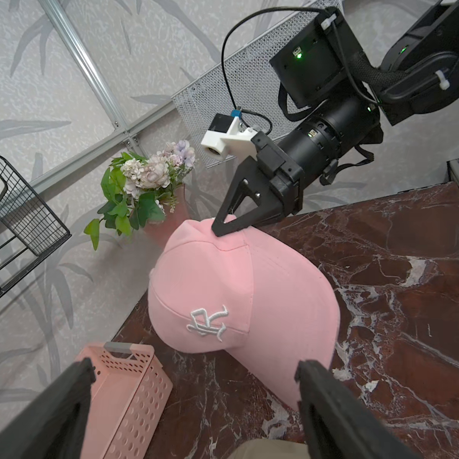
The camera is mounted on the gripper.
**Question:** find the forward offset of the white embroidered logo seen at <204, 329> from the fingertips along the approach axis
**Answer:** 10.3 centimeters

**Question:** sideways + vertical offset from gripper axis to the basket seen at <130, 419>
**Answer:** left: 9.0 centimeters / down: 30.4 centimeters

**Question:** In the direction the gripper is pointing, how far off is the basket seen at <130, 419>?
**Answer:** 14.9 centimeters

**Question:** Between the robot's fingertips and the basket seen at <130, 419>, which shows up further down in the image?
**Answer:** the basket seen at <130, 419>

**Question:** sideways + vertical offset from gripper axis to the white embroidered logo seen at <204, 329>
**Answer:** right: 0.9 centimeters / down: 8.9 centimeters

